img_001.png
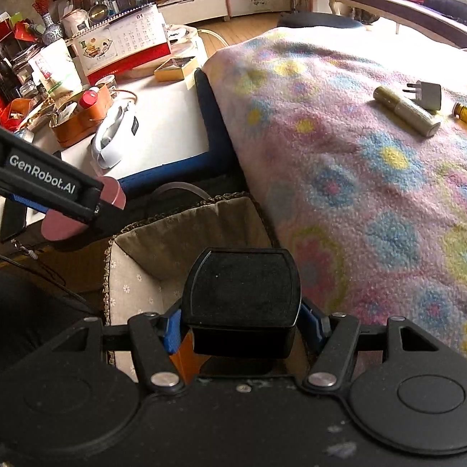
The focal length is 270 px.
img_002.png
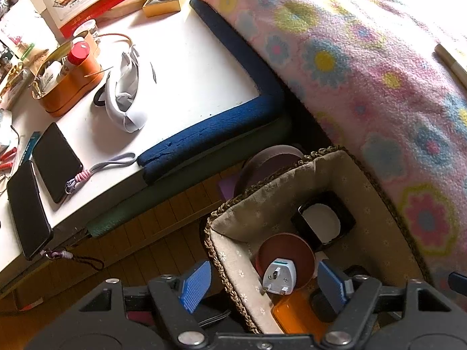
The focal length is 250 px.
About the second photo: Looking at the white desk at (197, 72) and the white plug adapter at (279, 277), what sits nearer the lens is the white plug adapter.
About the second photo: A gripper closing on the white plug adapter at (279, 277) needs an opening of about 38 mm.
